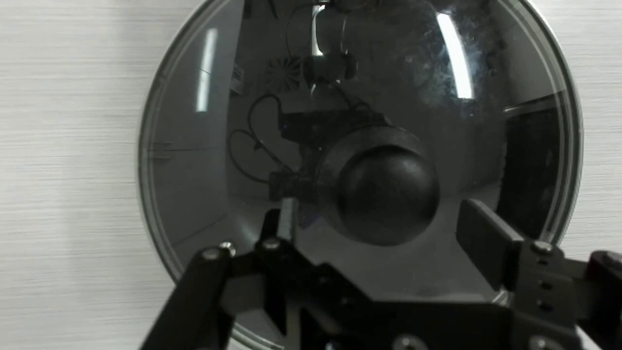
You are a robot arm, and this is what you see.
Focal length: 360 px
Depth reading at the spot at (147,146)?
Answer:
It's about 7.7in away.
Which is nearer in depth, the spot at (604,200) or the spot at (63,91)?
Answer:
the spot at (63,91)
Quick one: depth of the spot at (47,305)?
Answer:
That's 13.2in.
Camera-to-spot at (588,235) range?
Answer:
It's 13.9in away.
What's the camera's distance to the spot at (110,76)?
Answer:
Roughly 11.6in.
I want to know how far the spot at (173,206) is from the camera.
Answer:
That's 8.2in.
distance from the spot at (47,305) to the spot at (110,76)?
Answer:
About 8.8in.
